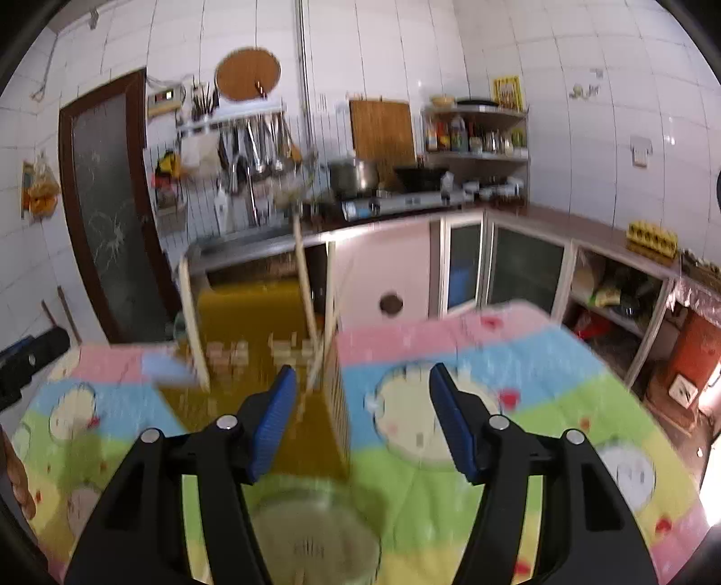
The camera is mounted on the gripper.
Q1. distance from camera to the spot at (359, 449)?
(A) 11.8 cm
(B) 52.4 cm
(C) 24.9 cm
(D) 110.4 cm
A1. C

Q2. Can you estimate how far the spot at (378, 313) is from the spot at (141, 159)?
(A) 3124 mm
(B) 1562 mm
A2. B

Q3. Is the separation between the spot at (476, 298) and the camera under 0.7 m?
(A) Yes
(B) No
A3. B

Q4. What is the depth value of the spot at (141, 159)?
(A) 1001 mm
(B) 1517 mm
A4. A

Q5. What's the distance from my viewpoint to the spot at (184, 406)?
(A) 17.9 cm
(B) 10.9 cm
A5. A

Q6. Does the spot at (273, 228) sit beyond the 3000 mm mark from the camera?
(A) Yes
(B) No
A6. B

